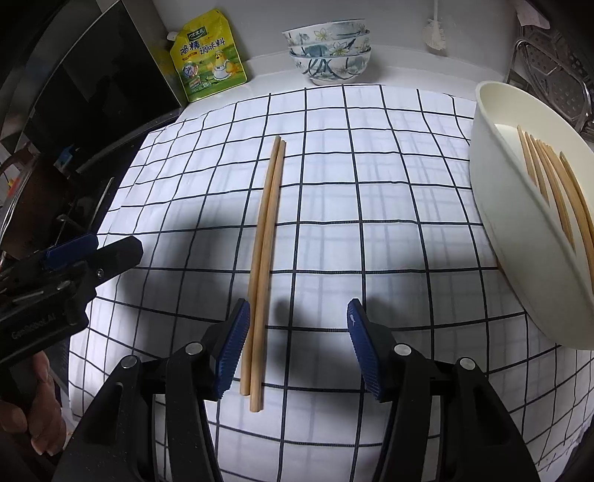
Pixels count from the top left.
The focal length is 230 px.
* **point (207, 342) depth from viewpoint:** 8.2 cm
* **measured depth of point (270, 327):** 14.3 cm
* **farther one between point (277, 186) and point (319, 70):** point (319, 70)
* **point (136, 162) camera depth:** 26.4 cm
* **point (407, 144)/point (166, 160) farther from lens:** point (166, 160)
